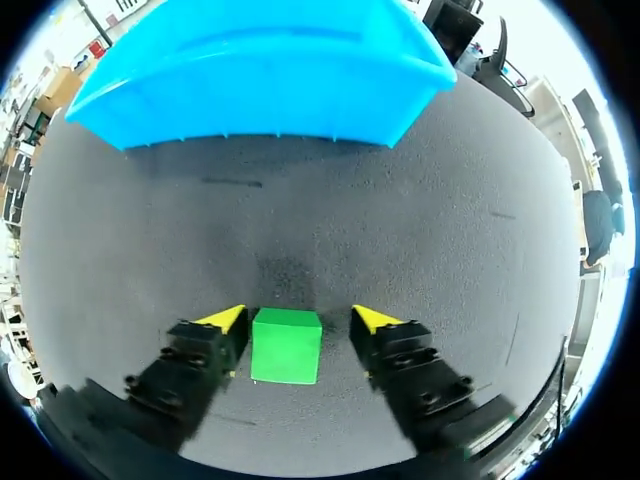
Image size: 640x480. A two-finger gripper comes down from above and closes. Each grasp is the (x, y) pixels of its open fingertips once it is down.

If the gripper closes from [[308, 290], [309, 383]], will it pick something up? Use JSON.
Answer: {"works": true}

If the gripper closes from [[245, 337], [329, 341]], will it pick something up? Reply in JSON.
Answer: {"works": true}

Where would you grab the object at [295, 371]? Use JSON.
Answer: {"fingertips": [[236, 334], [338, 342]]}

